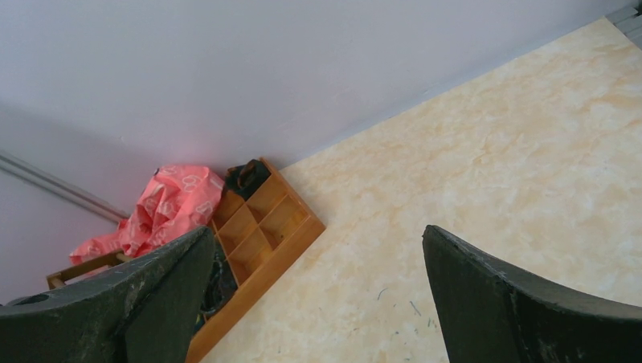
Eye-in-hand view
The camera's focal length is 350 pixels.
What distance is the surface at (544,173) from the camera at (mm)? Somewhere near 444mm.
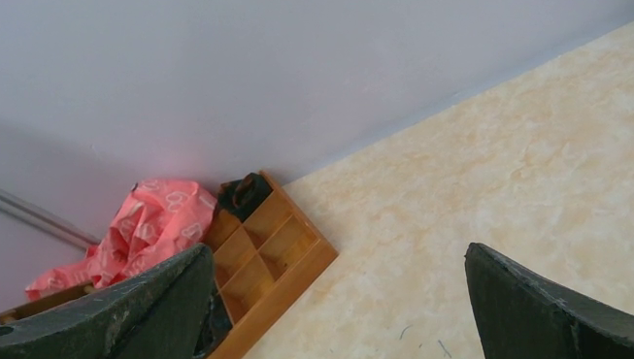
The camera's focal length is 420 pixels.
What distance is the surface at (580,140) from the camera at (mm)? Somewhere near 487mm.
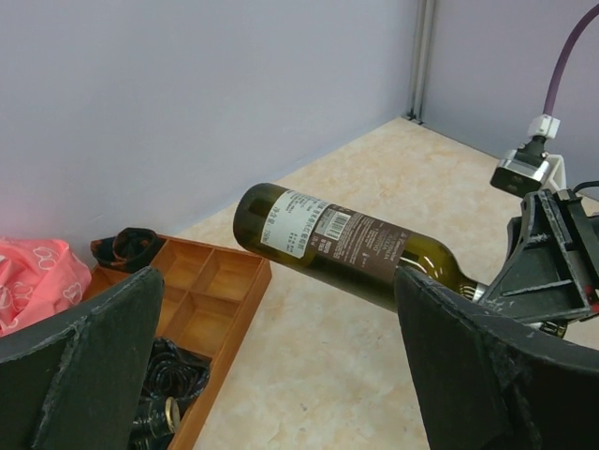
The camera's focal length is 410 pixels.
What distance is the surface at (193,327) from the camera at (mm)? Somewhere near 566mm.
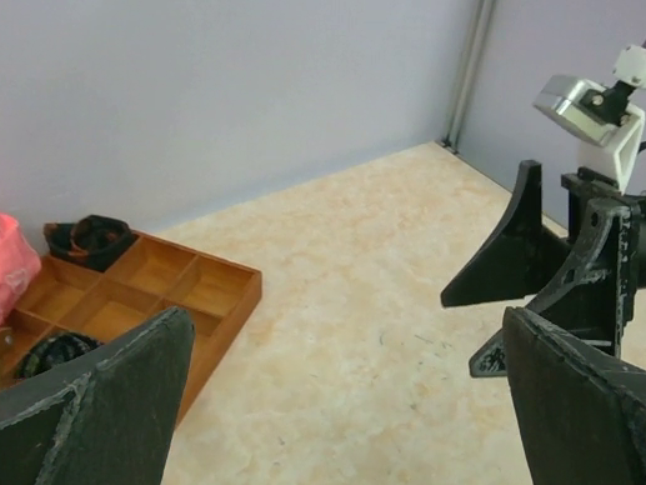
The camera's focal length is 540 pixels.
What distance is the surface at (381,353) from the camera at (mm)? Somewhere near 667mm.
